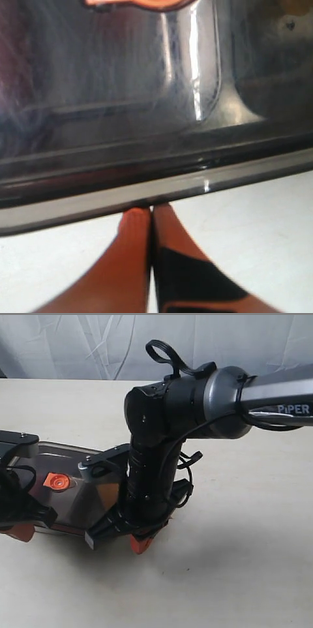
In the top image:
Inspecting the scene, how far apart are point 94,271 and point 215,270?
0.091 ft

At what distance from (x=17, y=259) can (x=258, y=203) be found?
14.9cm

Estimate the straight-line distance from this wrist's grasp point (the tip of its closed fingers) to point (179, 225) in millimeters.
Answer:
25

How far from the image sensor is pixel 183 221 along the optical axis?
201mm

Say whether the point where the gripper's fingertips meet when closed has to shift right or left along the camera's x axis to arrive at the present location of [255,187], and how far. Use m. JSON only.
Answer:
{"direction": "right", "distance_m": 0.063}

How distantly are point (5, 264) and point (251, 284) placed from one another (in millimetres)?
157

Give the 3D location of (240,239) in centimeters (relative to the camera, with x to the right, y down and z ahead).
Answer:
(5.4, 5.3, 21.2)

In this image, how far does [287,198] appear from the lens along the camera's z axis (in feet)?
0.686

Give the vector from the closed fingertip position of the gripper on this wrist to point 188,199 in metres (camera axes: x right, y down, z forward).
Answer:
(0.021, 0.000, 0.076)

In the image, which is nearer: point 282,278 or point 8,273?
point 8,273

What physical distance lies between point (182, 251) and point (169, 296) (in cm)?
2.0

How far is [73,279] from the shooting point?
0.197 meters

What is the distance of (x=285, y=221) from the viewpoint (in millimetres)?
214

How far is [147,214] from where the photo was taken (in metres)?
0.105

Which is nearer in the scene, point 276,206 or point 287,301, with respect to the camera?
point 276,206

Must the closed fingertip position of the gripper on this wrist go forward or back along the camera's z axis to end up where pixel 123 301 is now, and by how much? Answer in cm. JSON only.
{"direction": "back", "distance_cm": 5.9}

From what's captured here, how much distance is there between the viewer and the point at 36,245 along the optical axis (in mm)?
187

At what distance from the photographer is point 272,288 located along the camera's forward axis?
0.227 meters

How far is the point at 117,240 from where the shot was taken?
8.9cm

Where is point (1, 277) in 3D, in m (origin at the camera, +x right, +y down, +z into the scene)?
(-0.090, 0.070, 0.189)

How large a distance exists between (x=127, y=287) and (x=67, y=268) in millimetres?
141

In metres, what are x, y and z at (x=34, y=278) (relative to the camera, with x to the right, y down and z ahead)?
(-0.072, 0.072, 0.193)

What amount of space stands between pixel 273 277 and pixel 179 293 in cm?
18.4

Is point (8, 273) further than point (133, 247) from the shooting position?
Yes

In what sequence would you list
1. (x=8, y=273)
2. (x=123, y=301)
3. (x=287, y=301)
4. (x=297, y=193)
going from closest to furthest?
(x=123, y=301) → (x=8, y=273) → (x=297, y=193) → (x=287, y=301)

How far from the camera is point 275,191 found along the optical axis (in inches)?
8.11

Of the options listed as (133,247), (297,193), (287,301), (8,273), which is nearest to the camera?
(133,247)
